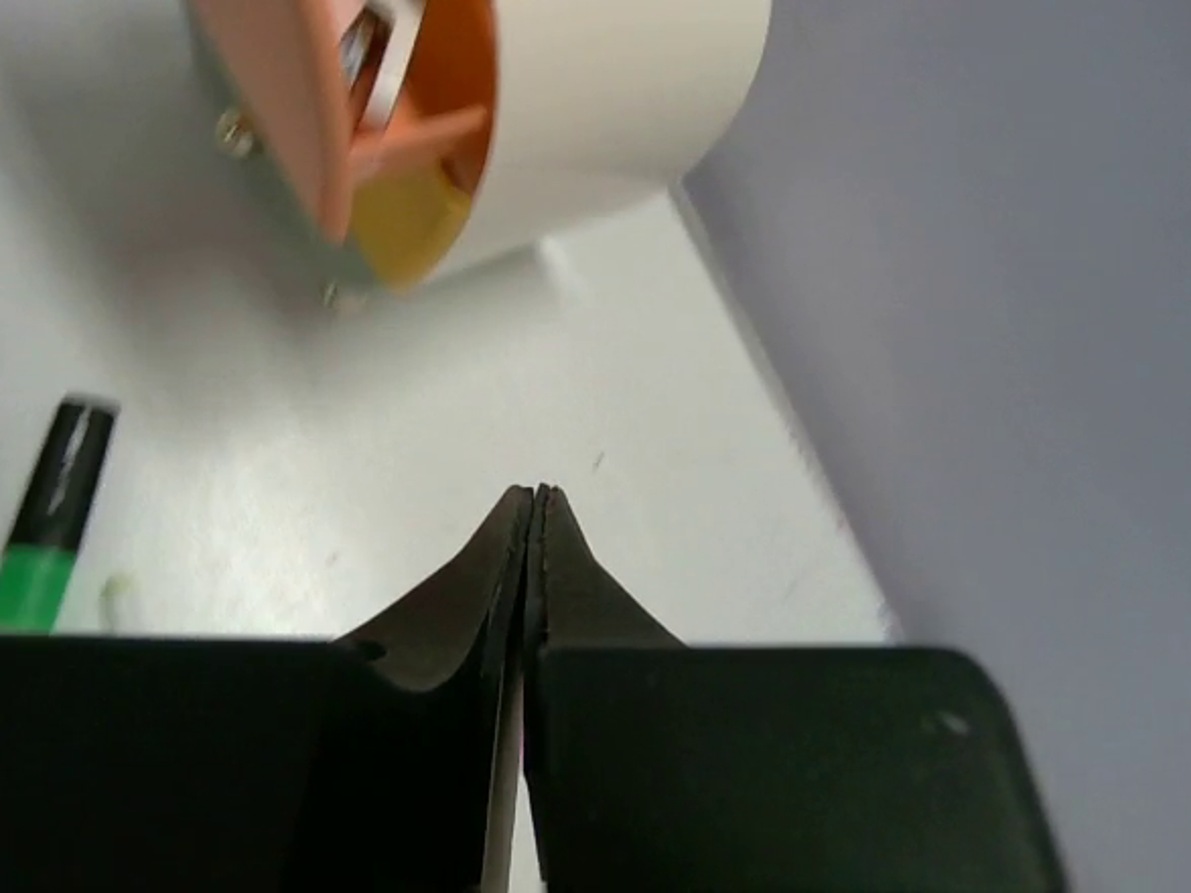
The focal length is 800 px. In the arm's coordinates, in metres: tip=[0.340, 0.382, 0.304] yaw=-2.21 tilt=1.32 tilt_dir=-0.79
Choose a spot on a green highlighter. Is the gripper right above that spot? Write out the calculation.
Green highlighter: at (37, 559)
Where the gripper would land: (252, 648)
Offset right in the image ~ -0.094 m
Offset up in the image ~ 0.028 m
Image right, in the arm's axes = (cos(yaw), sin(yaw)) = (cos(-2.21), sin(-2.21)) = (-0.597, -0.803)
Image up, in the arm's axes = (-sin(yaw), cos(yaw)) = (0.803, -0.597)
Move = offset right * image right + offset up * image up = -0.094 * (-0.597, -0.803) + 0.028 * (0.803, -0.597) = (0.079, 0.059) m
Target = tip + move = (0.340, 0.382) + (0.079, 0.059) = (0.419, 0.441) m
Distance to move = sqrt(0.079**2 + 0.059**2) = 0.099 m
Lined up (within 0.02 m)? 0.099 >= 0.02, so no
